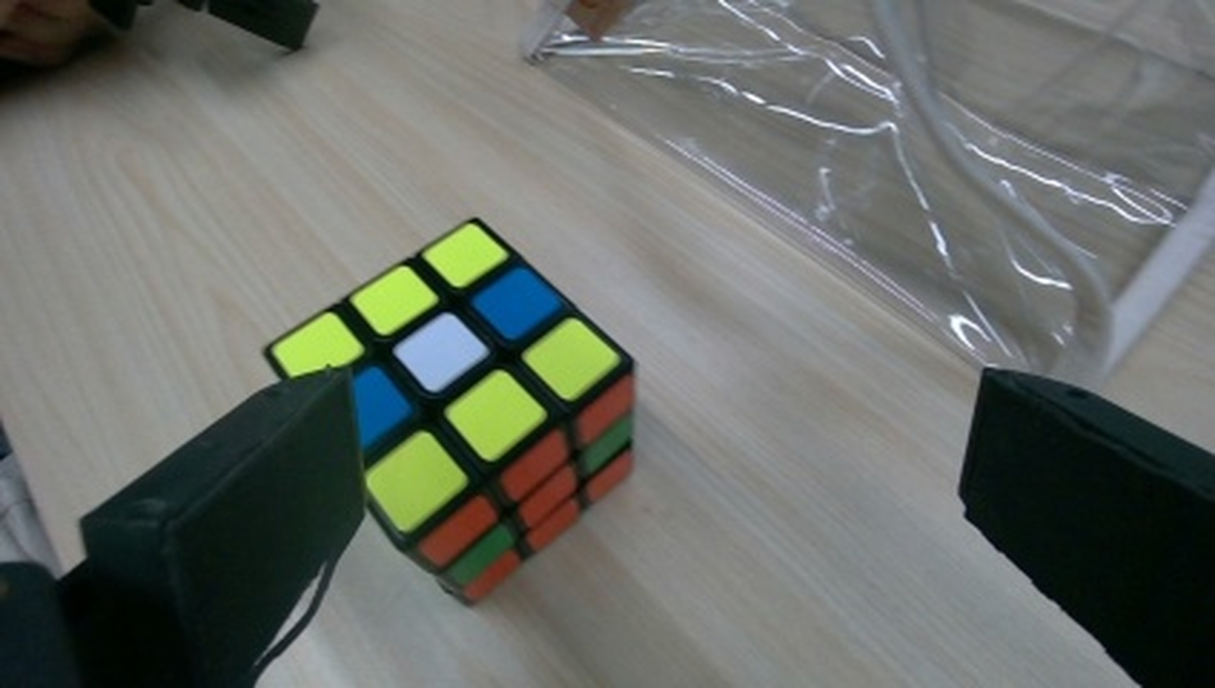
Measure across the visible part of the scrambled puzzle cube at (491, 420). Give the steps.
Real size ≈ 7.5 cm
Opposite edges: (390, 270), (565, 529)
Size in the image = √((565 − 390)² + (529 − 270)²) = 313 px
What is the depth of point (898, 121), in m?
0.244
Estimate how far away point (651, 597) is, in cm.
15.4
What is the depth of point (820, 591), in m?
0.152
